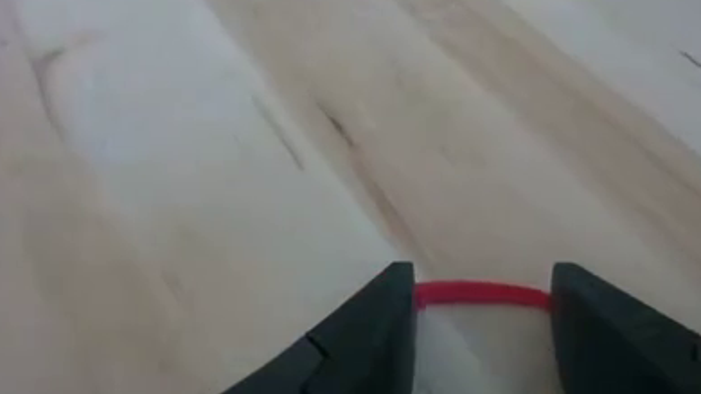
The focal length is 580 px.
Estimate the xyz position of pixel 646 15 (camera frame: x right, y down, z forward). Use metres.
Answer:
(0.083, -0.051, 0.154)

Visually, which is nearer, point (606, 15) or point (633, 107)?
point (633, 107)

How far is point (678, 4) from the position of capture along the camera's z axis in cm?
15.6

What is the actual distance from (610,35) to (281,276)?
108 millimetres

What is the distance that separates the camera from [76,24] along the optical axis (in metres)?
0.160

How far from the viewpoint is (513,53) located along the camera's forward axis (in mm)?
147

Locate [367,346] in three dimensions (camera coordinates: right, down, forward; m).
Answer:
(0.002, 0.018, 0.072)

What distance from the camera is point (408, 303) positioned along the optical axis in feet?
0.304

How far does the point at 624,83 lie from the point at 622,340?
0.090 m

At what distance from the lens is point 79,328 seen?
0.365 ft

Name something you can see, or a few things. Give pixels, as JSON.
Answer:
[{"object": "band", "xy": [480, 295]}]

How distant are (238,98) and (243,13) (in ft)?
0.104

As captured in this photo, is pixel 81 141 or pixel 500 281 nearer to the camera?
pixel 500 281

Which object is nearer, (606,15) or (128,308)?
(128,308)

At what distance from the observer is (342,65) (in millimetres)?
148

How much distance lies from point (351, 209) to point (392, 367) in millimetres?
48

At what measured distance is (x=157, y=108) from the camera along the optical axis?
0.465 ft

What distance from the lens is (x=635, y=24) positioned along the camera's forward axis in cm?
15.2
